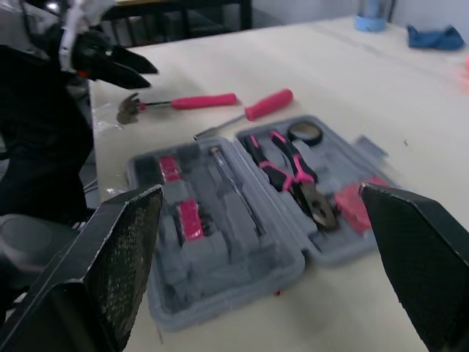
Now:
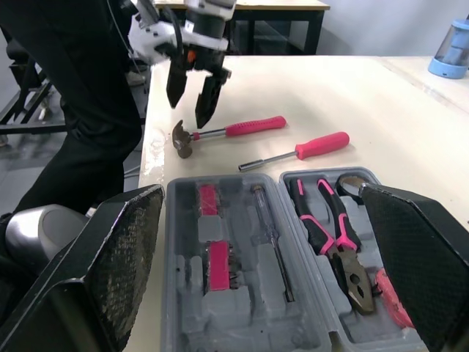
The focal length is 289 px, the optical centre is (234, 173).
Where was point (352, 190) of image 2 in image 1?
[303, 135]
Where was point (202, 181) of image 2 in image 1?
[160, 154]
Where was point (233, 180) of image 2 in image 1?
[190, 147]
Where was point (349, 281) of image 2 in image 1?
[311, 207]
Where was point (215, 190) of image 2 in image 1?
[175, 159]
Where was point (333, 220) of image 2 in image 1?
[289, 163]
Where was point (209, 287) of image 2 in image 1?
[185, 239]
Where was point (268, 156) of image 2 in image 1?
[220, 123]
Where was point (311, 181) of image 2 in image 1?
[263, 135]
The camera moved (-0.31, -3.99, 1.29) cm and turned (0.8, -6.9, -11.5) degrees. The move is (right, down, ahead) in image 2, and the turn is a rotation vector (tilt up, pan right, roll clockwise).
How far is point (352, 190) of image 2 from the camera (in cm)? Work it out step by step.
Match in image 1: (303, 135)
Lens distortion: small
Without the rotation = (303, 135) rotated by (-0.8, 6.9, 11.5) degrees = (347, 156)
Disparity in y = 156 - 190 = -34 px
Pixels from centre = 156 - 173 = -17 px
Depth = (focal length * move down - pixels from centre * move ahead) / disparity = (289 * (-3.99) - (-17) * 1.29) / (-34) = (-1153.11 - (-21.93)) / (-34) = -1131.18 / (-34) = 33.3 cm
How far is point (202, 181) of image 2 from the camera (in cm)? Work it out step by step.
Match in image 1: (160, 154)
Lens distortion: small
Without the rotation = (160, 154) rotated by (-0.8, 6.9, 11.5) degrees = (201, 148)
Disparity in y = 148 - 181 = -33 px
Pixels from centre = 148 - 173 = -25 px
Depth = (focal length * move down - pixels from centre * move ahead) / disparity = (289 * (-3.99) - (-25) * 1.29) / (-33) = (-1153.11 - (-32.25)) / (-33) = -1120.86 / (-33) = 34.0 cm
